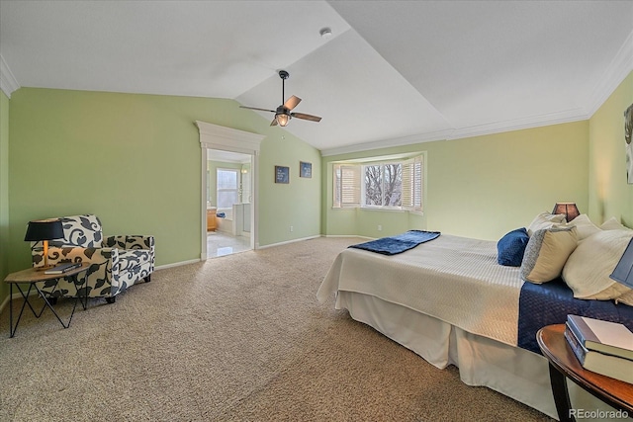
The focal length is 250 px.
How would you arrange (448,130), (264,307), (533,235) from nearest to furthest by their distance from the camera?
(533,235)
(264,307)
(448,130)

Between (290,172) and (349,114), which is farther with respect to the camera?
(290,172)

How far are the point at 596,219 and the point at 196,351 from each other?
15.0ft

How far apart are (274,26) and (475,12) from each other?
183 centimetres

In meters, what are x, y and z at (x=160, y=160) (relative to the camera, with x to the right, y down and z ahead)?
(-2.50, -0.81, 3.99)

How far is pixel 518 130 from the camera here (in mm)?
3902

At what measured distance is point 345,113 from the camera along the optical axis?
464 cm

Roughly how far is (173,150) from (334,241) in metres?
3.97

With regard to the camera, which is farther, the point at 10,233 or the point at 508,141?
the point at 508,141

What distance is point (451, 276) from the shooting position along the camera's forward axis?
69.4 inches

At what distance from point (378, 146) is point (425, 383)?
195 inches

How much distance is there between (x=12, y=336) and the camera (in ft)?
6.84

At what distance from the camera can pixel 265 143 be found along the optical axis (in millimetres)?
5465

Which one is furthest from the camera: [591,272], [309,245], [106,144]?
[309,245]

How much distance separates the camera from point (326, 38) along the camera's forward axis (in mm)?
2900

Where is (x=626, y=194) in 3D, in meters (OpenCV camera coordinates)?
(2.59, -0.14, 2.09)

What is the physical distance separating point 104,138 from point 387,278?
4131mm

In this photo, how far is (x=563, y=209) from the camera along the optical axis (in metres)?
3.06

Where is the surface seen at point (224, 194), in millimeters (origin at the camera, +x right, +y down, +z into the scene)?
(-3248, -590, 8758)

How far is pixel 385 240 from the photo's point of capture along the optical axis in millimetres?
2826

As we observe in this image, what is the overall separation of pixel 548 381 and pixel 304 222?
17.5 ft

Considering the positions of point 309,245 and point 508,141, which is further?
point 309,245

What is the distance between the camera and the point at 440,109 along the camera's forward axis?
3629mm
